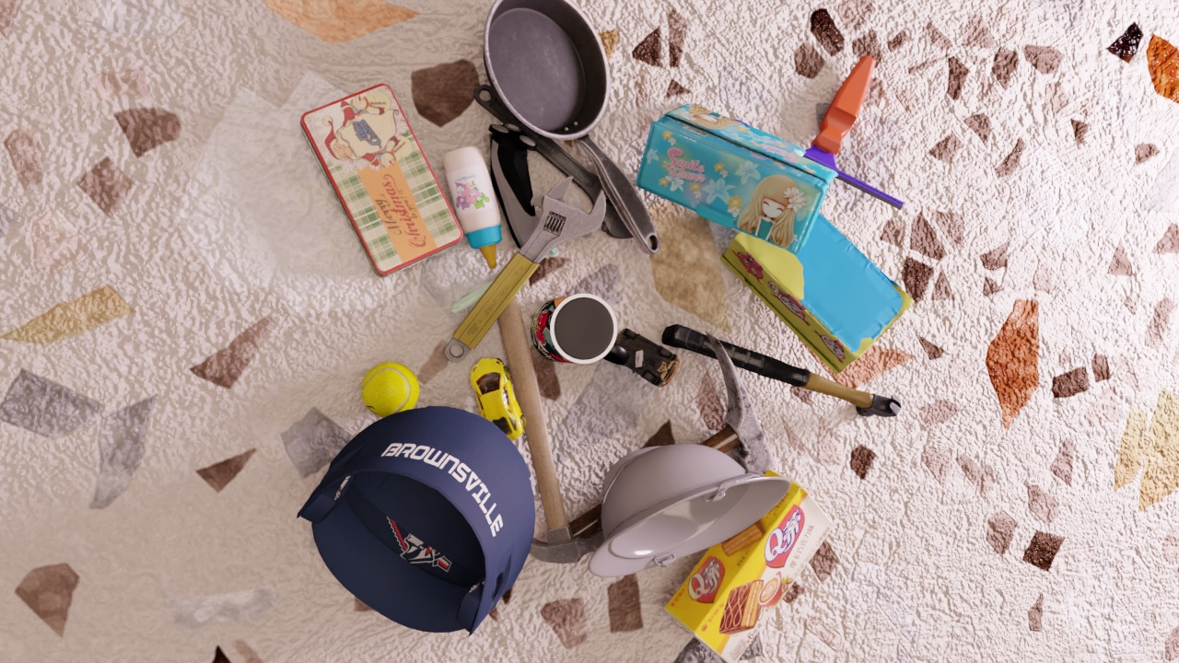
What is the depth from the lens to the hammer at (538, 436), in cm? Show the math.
Opposite edges: (516, 300), (553, 563)
True size across the line of sight ≈ 32.2 cm
Size in pixels = √((553 − 516)² + (563 − 300)²) = 266 px
Focal length ≈ 850 px
Depth = focal length × true size ÷ size in pixels = 850 × 32.2 ÷ 266 = 102.9 cm
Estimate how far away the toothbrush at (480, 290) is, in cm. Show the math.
Opposite edges: (450, 311), (556, 248)
True size across the line of sight ≈ 15.1 cm
Size in pixels = √((556 − 450)² + (311 − 248)²) = 123 px
Depth = focal length × true size ÷ size in pixels = 850 × 15.1 ÷ 123 = 104.3 cm
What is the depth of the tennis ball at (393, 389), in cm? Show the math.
Opposite edges: (361, 389), (419, 389)
True size across the line of sight ≈ 6.8 cm
Size in pixels = 419 − 361 = 58 px
Depth = focal length × true size ÷ size in pixels = 850 × 6.8 ÷ 58 = 99.7 cm
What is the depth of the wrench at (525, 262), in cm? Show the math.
Opposite edges: (446, 349), (605, 195)
True size across the line of sight ≈ 26.5 cm
Size in pixels = √((605 − 446)² + (349 − 195)²) = 221 px
Depth = focal length × true size ÷ size in pixels = 850 × 26.5 ÷ 221 = 101.9 cm
